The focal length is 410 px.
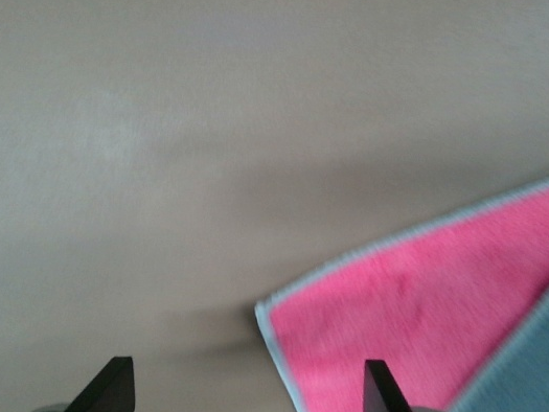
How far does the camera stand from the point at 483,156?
0.625 feet

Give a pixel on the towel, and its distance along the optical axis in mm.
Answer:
[434, 304], 196 mm

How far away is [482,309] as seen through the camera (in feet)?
0.641

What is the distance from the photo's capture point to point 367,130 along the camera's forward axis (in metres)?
0.192

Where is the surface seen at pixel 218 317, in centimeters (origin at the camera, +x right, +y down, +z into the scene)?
(-2.8, 5.6, 20.3)

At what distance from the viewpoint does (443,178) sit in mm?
193

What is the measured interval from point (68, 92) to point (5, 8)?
0.045 meters

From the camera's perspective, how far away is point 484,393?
0.198 metres

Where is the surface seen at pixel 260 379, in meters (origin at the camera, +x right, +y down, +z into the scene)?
(-0.007, 0.088, 0.202)

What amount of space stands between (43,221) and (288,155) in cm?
12.4

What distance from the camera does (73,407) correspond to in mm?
114

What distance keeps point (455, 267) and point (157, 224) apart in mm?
147

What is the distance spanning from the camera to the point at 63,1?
0.188 m

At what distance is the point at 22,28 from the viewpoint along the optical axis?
18.9 cm

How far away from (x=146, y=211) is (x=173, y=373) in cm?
8.4
